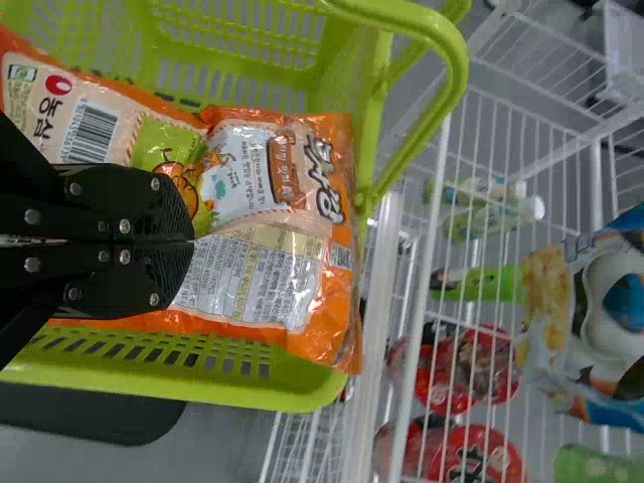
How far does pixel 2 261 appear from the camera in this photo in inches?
3.35

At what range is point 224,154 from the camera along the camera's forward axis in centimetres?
20.9

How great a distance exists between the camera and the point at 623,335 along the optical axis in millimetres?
361

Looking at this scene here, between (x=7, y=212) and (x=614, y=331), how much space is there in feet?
1.474

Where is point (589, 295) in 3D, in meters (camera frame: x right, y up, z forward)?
(0.265, -0.057, 0.397)

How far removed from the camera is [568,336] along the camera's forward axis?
40.5 cm

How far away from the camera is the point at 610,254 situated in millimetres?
397

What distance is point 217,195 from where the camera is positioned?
204 millimetres

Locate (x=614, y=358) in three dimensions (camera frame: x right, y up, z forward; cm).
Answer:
(26.4, -11.0, 36.0)

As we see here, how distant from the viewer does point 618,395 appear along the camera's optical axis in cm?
35.6

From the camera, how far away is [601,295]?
0.387 metres
